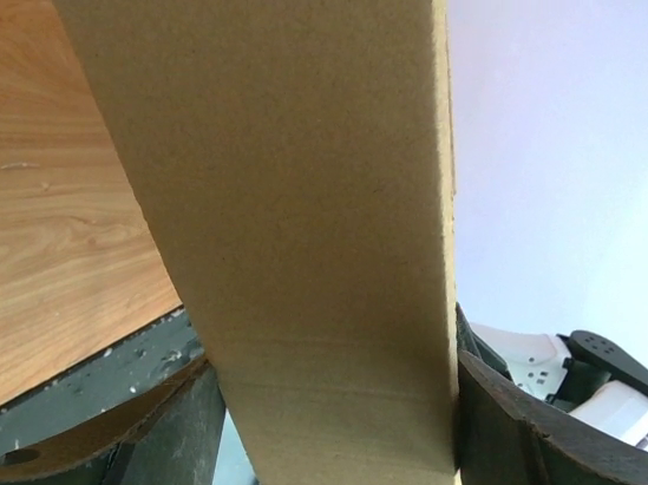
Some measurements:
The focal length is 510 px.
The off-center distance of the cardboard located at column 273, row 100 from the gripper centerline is 9 millimetres left.
